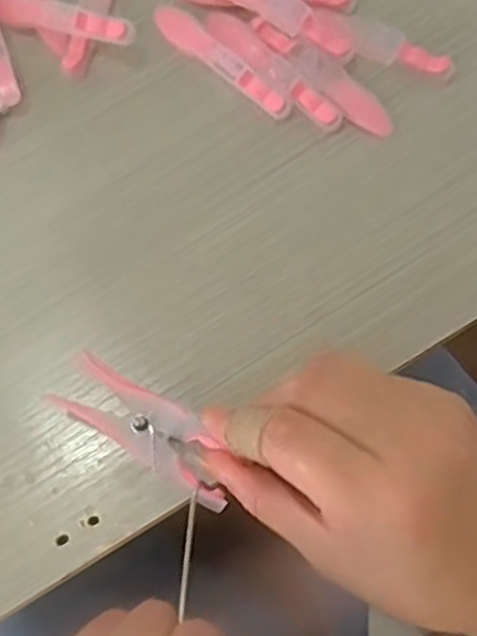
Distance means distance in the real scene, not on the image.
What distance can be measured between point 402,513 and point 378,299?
0.389ft

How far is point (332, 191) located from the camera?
1.064ft

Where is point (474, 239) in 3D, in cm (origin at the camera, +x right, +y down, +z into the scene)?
(9.9, -3.2, 31.4)

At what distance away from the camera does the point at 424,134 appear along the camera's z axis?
12.88 inches

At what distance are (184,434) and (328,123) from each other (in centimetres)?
15.4

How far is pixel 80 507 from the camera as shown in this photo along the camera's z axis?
0.925 ft

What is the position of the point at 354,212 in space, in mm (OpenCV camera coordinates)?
(50, -45, 323)

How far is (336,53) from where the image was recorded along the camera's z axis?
33.1cm

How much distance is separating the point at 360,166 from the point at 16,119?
15.6 centimetres

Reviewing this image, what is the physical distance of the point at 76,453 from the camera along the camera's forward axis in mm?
289

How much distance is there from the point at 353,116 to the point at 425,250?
0.07 metres

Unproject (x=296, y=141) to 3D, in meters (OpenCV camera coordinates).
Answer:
(0.025, -0.076, 0.328)

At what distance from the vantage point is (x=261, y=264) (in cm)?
31.4

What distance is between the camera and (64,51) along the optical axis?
340 mm

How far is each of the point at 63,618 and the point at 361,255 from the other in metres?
0.32

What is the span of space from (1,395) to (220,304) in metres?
0.10

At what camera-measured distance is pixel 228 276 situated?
1.023ft

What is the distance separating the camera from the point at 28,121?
0.34 m
